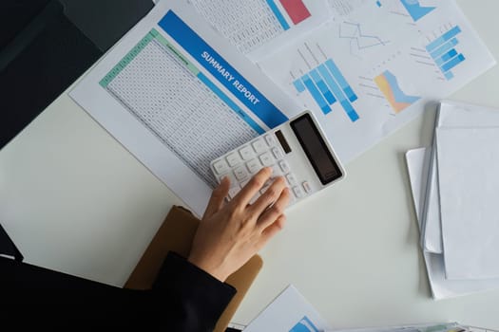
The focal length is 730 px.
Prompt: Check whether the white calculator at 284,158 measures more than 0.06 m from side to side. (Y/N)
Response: Y

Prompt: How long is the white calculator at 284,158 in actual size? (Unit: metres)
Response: Roughly 0.18 m

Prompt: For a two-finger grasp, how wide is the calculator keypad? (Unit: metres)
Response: Roughly 0.10 m

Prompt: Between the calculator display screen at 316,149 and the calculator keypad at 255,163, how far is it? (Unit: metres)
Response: Roughly 0.09 m

